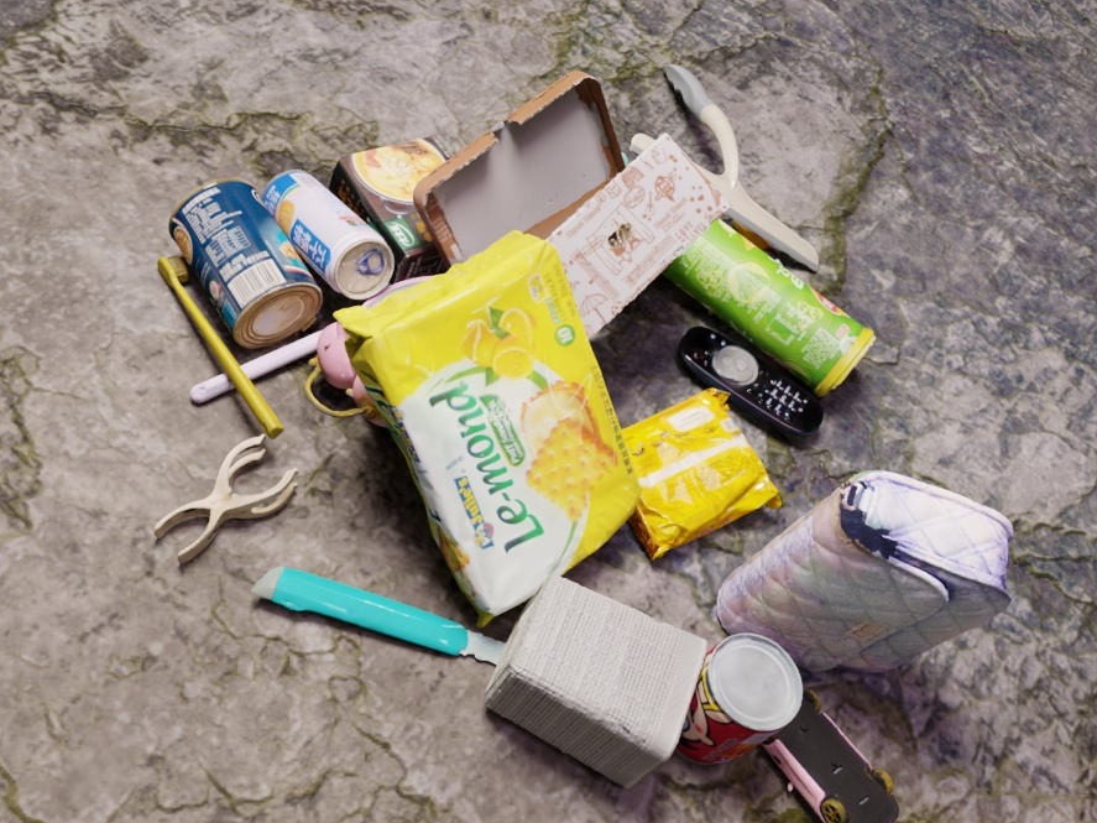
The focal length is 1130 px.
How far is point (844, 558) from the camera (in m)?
0.74
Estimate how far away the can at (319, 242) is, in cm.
87.9
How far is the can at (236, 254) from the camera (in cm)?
86.2
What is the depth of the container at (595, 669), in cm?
75.0
